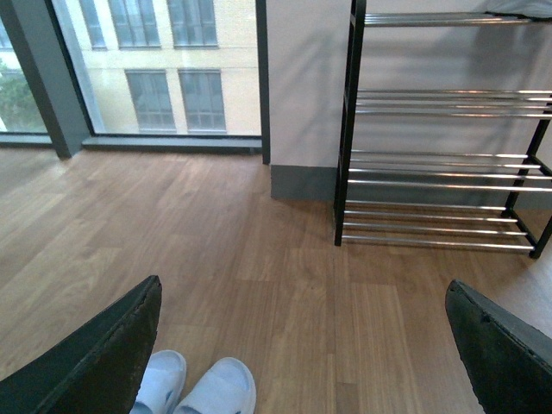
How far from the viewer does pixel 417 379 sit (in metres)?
0.591

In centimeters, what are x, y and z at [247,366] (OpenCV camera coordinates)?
(-5.1, 28.0, 61.4)

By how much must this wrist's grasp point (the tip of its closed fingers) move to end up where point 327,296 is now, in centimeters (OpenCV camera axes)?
(10.4, 16.3, 64.9)

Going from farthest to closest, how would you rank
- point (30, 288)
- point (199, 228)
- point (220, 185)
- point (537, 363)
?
point (220, 185) → point (199, 228) → point (30, 288) → point (537, 363)

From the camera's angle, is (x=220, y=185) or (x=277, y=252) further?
(x=220, y=185)

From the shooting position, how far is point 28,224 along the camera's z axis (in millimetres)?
1027

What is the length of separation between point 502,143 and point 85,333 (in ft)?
3.603

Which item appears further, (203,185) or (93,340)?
(203,185)

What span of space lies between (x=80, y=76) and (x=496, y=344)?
1791mm

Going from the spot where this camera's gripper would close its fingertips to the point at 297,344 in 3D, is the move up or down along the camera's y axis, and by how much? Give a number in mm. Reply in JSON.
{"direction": "down", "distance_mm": 231}

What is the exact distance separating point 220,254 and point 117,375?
0.813 metres

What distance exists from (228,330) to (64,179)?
3.231 feet

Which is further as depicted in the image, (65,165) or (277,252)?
(65,165)

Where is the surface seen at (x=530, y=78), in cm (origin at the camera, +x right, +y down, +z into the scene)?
(60.2, -31.6, 80.7)

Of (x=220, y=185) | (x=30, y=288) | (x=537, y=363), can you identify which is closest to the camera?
(x=537, y=363)

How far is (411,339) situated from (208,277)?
1.492ft

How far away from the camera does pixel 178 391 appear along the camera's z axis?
0.568m

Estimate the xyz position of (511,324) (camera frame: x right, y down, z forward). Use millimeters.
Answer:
(53, 26, 77)

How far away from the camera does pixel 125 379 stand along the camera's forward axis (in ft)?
0.261

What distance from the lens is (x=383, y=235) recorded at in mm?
929

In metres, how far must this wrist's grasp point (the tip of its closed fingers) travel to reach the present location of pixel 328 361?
0.584

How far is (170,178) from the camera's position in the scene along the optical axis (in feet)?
4.188

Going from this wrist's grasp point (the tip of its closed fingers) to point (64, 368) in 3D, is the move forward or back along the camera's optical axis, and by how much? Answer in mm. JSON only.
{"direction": "back", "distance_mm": 37}

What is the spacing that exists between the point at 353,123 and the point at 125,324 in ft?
2.298

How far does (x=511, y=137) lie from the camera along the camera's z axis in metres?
0.914

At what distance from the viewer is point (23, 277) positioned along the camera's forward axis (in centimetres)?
82.8

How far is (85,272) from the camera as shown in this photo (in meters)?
0.840
